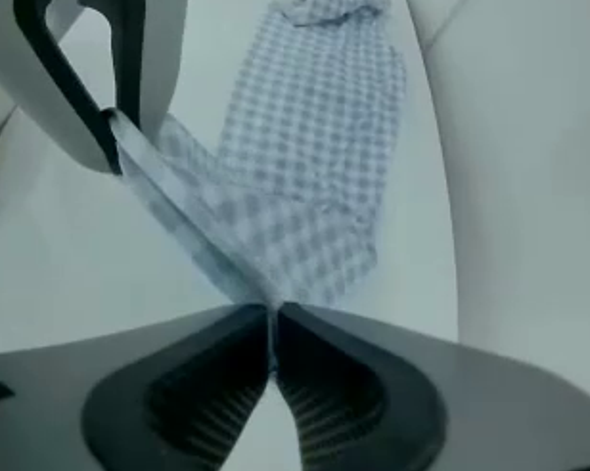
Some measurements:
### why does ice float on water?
Ice is less dense than liquid water because water expands when it freezes.

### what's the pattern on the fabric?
It has a small blue-grey and white check pattern.

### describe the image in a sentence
Two grey and black grippers are holding a checked piece of fabric over a pale surface with a curved edge.

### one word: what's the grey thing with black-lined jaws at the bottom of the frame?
Gripper

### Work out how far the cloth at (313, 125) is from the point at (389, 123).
I get 11.4cm.

